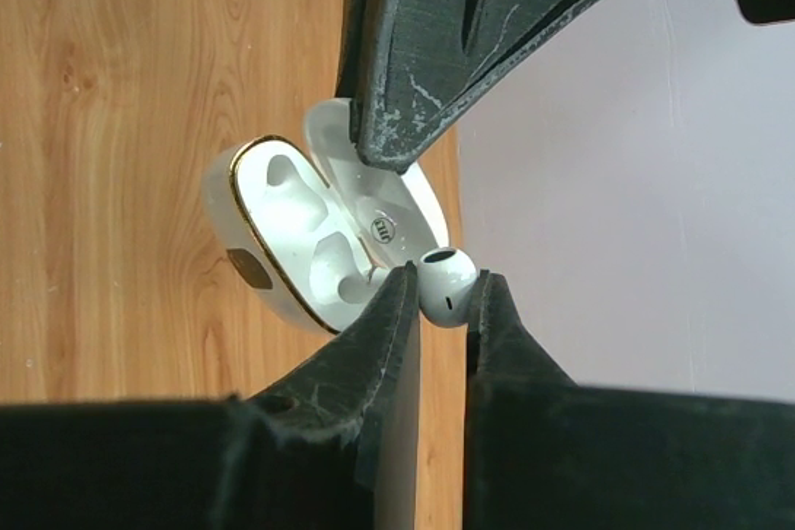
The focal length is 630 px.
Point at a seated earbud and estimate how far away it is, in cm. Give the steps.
Position in the image: (445, 267)
Endpoints: (419, 286), (473, 286)
Size in pixels = 473 - 419 = 54 px
Physical size ≈ 1.1 cm
Distance = focal length · physical size / size in pixels = 630 · 1.1 / 54 = 12.8 cm
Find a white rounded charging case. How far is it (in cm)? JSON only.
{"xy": [321, 224], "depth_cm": 15.5}
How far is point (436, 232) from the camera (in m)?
0.156
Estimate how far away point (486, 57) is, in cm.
15.1
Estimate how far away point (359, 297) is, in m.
0.163
